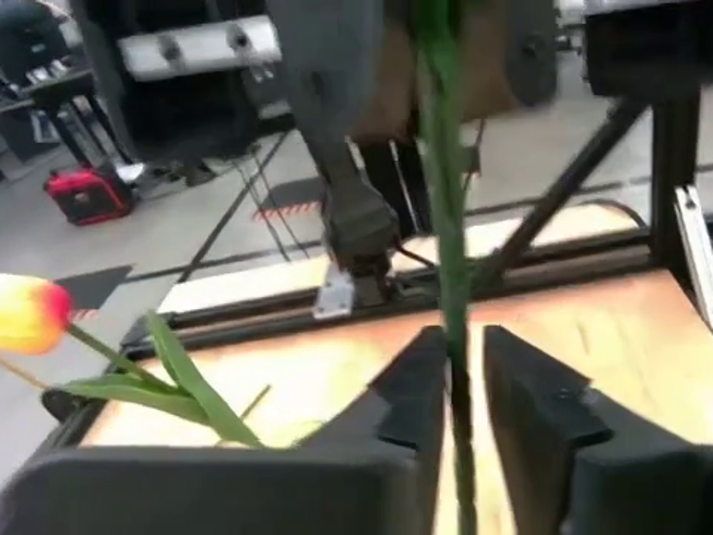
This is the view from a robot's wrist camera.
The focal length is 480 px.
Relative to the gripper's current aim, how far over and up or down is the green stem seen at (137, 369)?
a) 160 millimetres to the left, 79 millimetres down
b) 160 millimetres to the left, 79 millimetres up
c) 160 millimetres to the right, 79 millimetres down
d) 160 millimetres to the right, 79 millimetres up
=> a) 160 millimetres to the left, 79 millimetres down
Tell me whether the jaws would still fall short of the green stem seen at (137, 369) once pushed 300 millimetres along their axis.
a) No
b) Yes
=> a) No
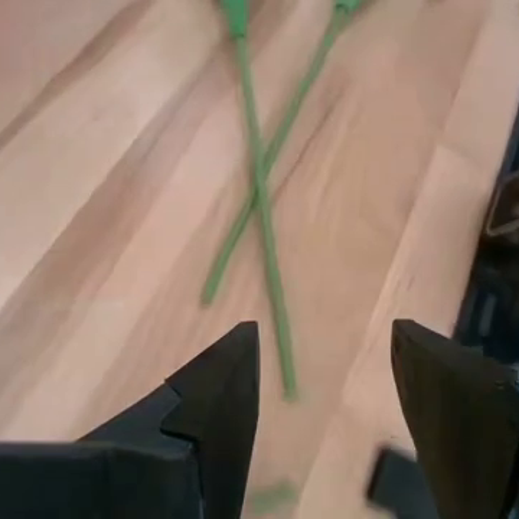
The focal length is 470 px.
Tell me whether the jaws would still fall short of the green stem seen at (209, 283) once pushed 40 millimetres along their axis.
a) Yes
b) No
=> a) Yes
